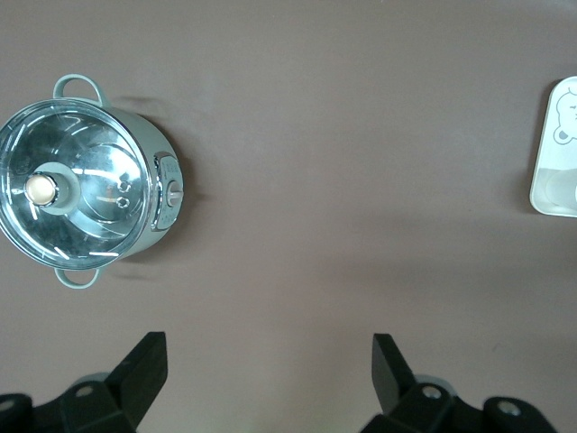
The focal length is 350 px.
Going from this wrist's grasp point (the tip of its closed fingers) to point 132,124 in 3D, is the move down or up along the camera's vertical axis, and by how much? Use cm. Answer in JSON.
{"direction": "up", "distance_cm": 20.0}

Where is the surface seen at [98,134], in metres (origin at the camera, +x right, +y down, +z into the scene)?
(-0.293, -0.130, 0.527)

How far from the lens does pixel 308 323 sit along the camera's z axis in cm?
64.2

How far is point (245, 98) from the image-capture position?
59.0cm

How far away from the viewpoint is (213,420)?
26.82 inches

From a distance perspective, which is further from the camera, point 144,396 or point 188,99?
point 188,99

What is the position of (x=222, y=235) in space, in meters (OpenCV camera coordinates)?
(-0.124, 0.028, 0.626)

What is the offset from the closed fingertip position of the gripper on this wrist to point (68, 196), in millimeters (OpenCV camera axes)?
(-284, -94, 293)

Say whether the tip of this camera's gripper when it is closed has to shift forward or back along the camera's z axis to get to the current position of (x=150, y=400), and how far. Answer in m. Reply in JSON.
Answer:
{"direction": "back", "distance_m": 0.031}

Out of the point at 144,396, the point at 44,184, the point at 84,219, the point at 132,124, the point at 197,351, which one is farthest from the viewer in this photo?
the point at 197,351

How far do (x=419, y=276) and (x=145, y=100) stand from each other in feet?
1.86

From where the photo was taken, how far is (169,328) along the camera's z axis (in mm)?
658

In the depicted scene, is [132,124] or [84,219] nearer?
[132,124]

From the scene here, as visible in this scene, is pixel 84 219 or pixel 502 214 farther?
pixel 502 214

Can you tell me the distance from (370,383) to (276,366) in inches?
7.04

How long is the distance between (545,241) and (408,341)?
293mm

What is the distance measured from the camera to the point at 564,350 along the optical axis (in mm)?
623

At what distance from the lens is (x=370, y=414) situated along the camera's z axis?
0.66 meters

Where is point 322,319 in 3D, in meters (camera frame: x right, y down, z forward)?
(0.057, 0.182, 0.639)

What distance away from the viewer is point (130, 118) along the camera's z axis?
1.684 ft

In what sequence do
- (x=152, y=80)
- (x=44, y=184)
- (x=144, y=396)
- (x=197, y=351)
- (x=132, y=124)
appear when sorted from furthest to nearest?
1. (x=197, y=351)
2. (x=152, y=80)
3. (x=132, y=124)
4. (x=44, y=184)
5. (x=144, y=396)

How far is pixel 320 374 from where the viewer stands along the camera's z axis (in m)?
0.66

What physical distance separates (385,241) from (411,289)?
10.0 cm

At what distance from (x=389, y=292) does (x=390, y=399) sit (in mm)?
523

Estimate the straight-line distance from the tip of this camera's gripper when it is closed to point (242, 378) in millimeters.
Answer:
561

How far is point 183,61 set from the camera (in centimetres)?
58.6

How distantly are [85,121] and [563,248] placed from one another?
2.625ft
